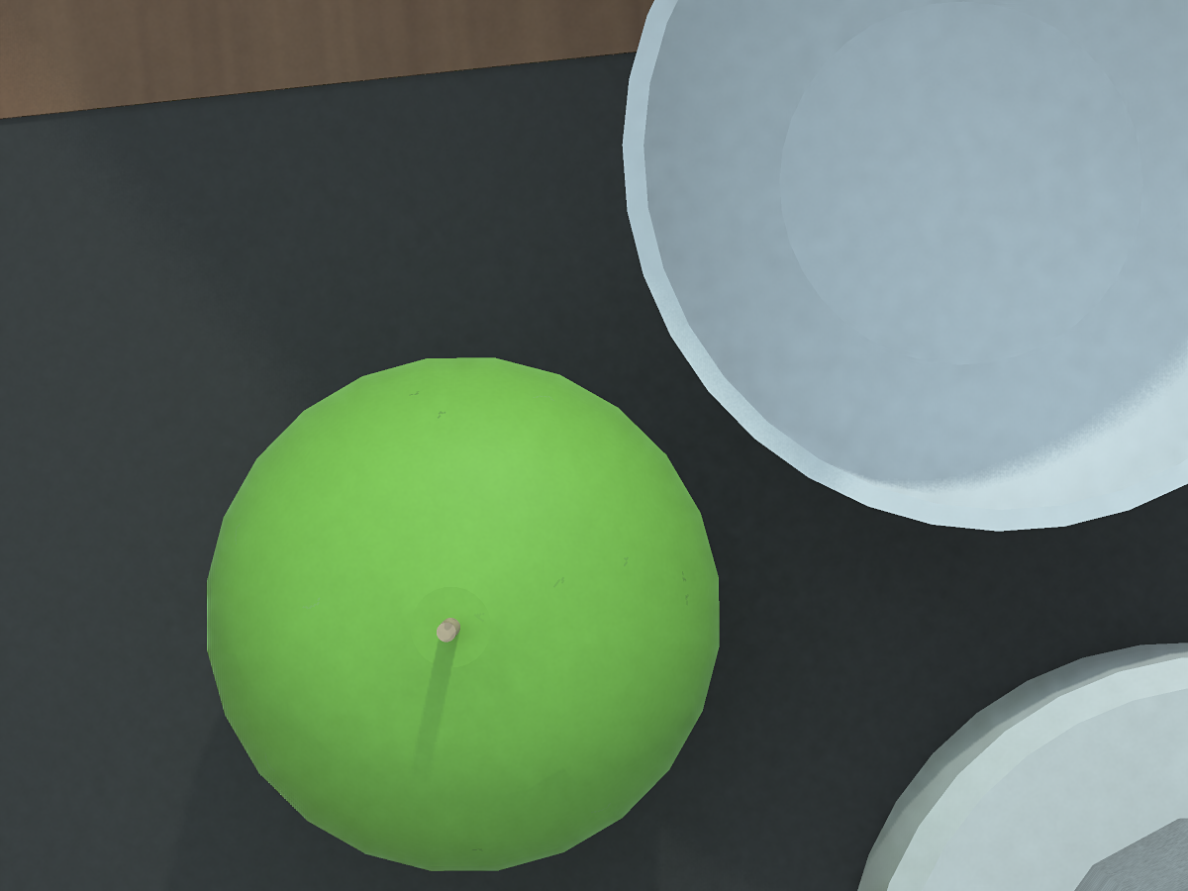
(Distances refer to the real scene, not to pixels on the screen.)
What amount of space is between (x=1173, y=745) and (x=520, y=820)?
9.7 centimetres

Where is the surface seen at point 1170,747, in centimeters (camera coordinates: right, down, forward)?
(8.4, 4.4, 35.8)

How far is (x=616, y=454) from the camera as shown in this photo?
13.42 inches

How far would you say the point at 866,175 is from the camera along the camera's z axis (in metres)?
0.389

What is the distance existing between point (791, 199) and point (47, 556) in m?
0.131

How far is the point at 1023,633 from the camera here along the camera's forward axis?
0.394 meters

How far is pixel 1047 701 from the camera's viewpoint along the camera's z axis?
14.34 inches

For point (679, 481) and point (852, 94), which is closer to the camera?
point (679, 481)

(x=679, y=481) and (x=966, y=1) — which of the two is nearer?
(x=679, y=481)

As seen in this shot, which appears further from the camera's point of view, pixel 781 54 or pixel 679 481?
pixel 781 54

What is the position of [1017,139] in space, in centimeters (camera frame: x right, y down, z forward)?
(6.7, -4.8, 38.9)

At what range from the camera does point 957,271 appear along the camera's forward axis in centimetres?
38.9

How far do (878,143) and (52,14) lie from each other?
0.436 feet

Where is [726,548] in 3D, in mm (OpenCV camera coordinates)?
(21, 16, 394)

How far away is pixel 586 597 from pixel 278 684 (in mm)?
43

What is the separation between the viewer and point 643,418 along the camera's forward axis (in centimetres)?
39.4

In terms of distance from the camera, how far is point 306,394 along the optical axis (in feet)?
1.292

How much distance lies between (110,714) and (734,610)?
0.101m

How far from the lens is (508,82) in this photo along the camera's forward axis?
0.394 meters

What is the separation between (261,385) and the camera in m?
0.394

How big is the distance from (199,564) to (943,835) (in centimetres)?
12.5
